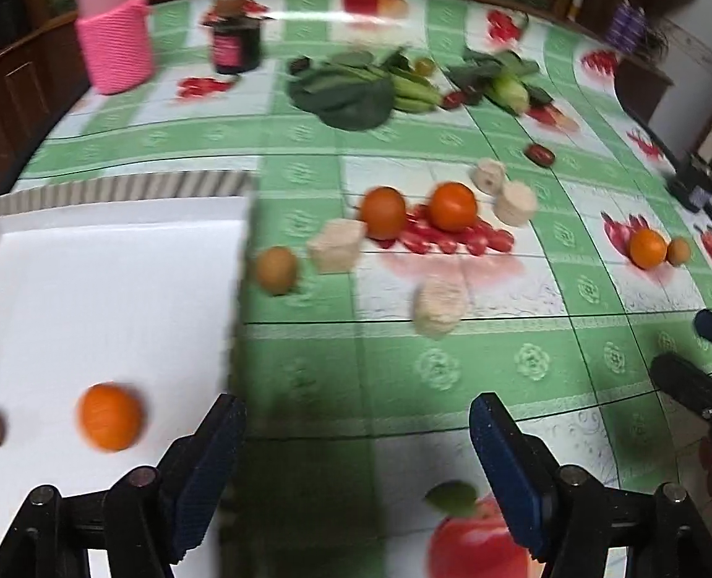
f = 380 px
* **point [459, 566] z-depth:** 12.9 centimeters
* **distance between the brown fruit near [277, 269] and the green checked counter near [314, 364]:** 5.0 centimeters
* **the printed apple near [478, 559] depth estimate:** 13.1 centimeters
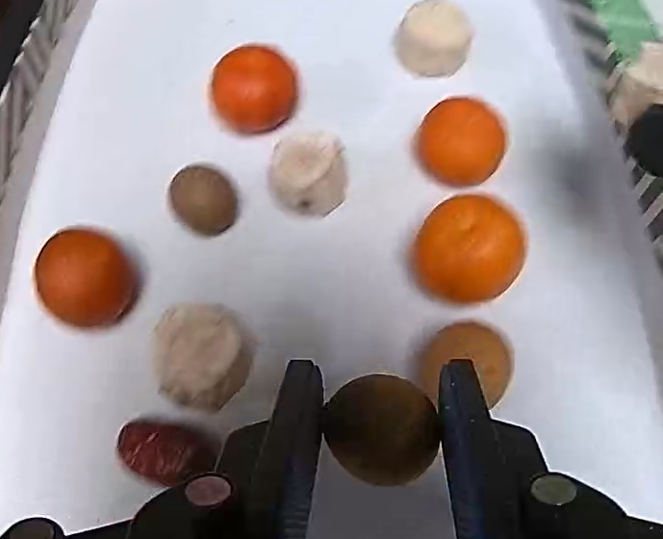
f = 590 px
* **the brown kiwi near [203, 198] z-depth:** 18.1 centimeters
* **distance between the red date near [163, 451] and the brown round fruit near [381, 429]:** 6.7 centimeters
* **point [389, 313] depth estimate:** 18.3 centimeters
